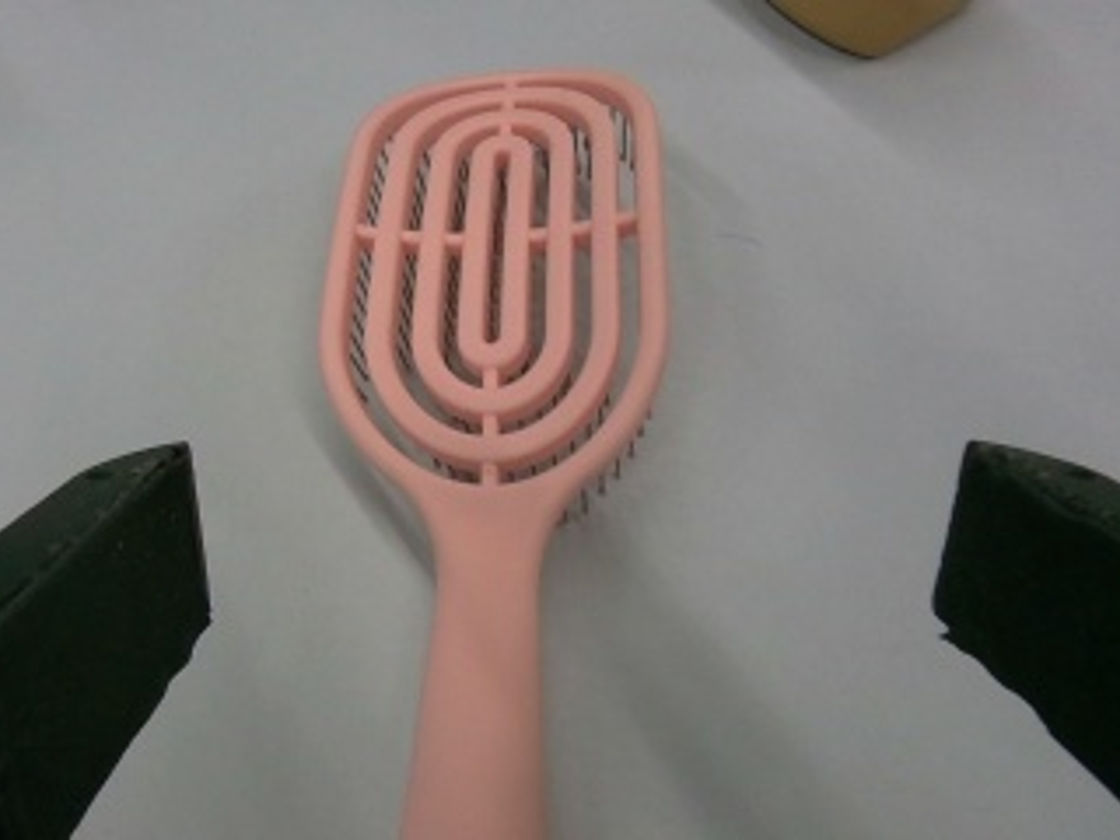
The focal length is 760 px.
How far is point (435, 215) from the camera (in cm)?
17.0
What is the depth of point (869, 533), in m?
0.170
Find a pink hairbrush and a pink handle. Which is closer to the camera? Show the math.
Pink hairbrush: at (498, 306), depth: about 16.4 cm
Pink handle: at (477, 782), depth: about 12.8 cm
Comparison: 12.8 < 16.4
Closer to the camera: pink handle
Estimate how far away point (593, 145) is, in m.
0.173
